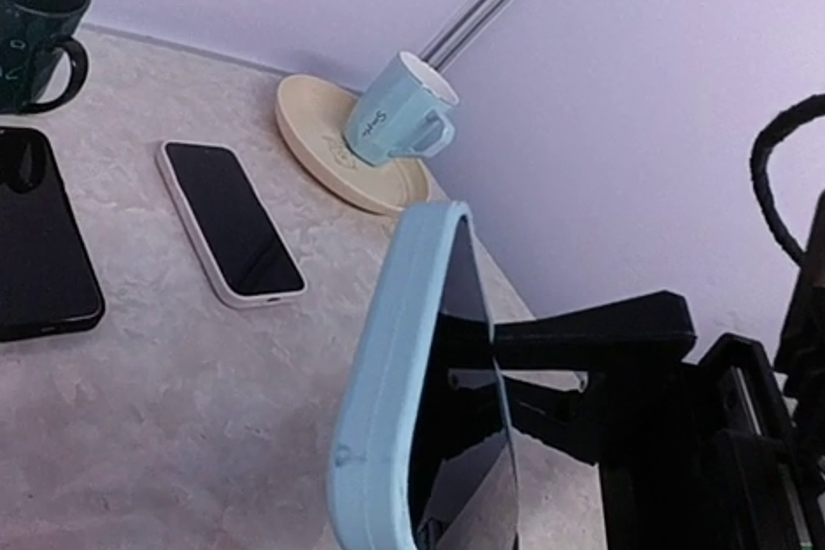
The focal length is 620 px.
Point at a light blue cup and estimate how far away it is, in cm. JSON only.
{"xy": [400, 121], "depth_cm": 60.6}
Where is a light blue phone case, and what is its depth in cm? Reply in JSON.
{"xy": [368, 480], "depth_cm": 8.2}
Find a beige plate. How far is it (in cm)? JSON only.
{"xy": [314, 107], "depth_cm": 62.4}
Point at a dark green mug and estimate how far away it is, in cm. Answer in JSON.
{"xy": [14, 48], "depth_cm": 27.1}
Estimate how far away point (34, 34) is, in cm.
27.3
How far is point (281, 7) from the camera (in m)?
0.600
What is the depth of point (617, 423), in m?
0.194
